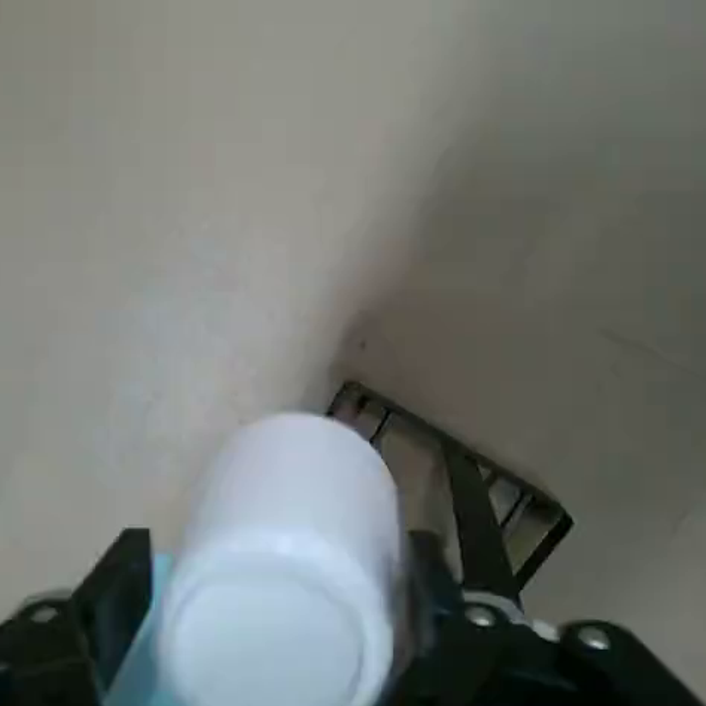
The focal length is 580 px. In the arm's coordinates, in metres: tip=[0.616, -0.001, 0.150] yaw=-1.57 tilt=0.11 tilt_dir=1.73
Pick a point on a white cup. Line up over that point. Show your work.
White cup: pixel (282, 572)
Going straight down, the gripper lands at: (281, 553)
Error right in the image ≈ 0.005 m
Error up in the image ≈ 0.011 m, ignoring height (the point only appears below the landing spot because of the viewpoint)
Image right, in the arm's axes = (cos(yaw), sin(yaw)) = (cos(-1.57), sin(-1.57)) = (0.001, -1.000)
Image up, in the arm's axes = (-sin(yaw), cos(yaw)) = (1.000, 0.001)
Move = error right * image right + error up * image up = 0.005 * (0.001, -1.000) + 0.011 * (1.000, 0.001) = (0.011, -0.005) m
Target = tip + move = (0.616, -0.001) + (0.011, -0.005) = (0.627, -0.006) m
Distance to move = sqrt(0.011^2 + (-0.005)^2) = 0.012 m
Already lined up (within 0.02 m)? 0.012 < 0.02, so yes
